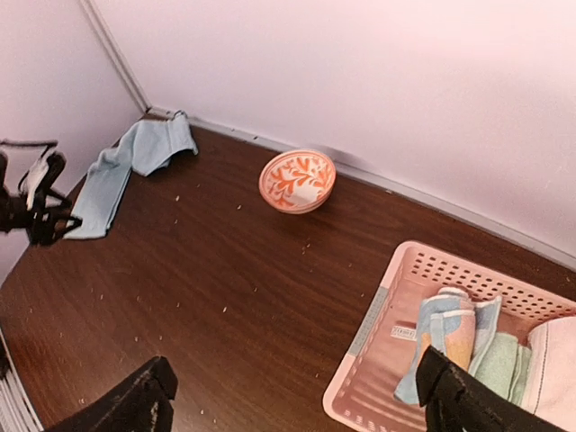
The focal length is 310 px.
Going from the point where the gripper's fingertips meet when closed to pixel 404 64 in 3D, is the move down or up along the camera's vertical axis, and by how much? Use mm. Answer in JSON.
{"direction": "up", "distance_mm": 236}

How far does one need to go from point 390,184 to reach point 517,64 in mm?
283

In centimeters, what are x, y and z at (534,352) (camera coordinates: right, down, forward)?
(27.8, 15.9, 24.9)

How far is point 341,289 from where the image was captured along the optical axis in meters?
0.400

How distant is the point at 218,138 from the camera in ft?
2.087

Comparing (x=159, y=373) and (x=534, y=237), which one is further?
(x=534, y=237)

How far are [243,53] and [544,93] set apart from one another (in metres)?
0.441

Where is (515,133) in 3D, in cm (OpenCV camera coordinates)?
(27.0, -9.8, 29.3)

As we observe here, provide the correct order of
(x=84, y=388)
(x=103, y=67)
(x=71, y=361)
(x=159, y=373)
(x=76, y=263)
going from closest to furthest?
(x=159, y=373)
(x=84, y=388)
(x=71, y=361)
(x=76, y=263)
(x=103, y=67)

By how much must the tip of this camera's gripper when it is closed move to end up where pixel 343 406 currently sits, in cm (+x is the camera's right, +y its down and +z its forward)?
(5.5, 15.9, 19.9)

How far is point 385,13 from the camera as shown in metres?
0.283

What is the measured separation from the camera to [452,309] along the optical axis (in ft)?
0.982

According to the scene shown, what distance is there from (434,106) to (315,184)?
0.722 ft

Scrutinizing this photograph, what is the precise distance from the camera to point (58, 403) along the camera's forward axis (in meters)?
0.353

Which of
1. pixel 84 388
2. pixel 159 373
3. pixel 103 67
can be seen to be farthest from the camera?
pixel 103 67

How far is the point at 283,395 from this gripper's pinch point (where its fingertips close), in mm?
296

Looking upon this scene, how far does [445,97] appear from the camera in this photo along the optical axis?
12.74 inches

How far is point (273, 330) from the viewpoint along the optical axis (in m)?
0.385

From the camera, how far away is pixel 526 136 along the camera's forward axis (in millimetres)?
284

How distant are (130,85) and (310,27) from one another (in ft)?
2.166

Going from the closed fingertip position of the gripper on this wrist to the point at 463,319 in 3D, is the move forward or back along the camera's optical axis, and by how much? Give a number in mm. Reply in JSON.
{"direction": "forward", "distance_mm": 195}

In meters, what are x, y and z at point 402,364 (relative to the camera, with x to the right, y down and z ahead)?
(0.134, 0.183, 0.325)

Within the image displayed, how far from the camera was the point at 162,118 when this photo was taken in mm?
764

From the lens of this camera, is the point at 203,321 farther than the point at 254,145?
No

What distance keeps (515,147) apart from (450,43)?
0.152 metres

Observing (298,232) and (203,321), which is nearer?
(203,321)

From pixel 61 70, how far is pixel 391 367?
94.7 cm
